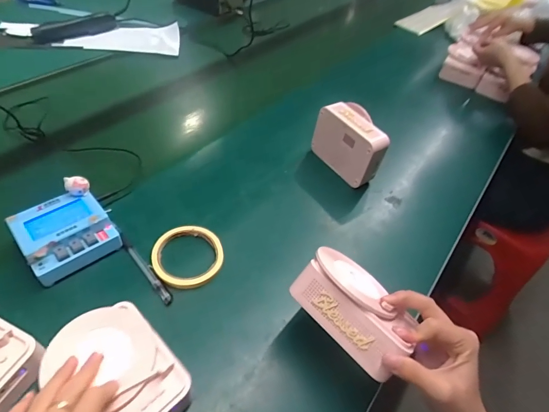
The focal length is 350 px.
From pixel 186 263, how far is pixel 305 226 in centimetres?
19.0

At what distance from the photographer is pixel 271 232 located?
555 mm

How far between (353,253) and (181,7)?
37.32 inches

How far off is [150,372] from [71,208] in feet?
0.822

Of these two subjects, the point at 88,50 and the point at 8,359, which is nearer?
the point at 8,359

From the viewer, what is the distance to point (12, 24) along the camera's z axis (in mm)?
863

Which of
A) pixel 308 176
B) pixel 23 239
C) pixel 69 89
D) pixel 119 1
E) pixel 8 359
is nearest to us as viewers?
pixel 8 359

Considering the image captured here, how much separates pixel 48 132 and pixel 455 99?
937 mm

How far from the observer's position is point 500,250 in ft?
3.403

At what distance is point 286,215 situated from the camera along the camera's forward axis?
559 mm

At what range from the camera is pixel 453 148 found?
925 mm

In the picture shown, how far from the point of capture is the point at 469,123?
88.0cm

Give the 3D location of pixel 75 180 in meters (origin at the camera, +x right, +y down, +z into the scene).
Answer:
(-0.263, -0.034, 0.468)

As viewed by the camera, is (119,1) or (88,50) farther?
(119,1)

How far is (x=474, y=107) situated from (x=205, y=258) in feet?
2.500

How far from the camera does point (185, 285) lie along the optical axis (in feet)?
1.497

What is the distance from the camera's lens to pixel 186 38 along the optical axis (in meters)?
0.941

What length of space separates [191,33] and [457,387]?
3.274ft

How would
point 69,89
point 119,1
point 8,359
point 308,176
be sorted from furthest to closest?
point 119,1 > point 69,89 > point 308,176 > point 8,359

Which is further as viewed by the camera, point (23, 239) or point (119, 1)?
point (119, 1)

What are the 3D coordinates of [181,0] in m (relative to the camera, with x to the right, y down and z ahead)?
(-0.285, -0.625, 1.078)

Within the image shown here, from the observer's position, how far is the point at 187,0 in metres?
1.063

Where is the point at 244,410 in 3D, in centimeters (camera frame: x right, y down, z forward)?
(-3.2, 21.4, 37.1)
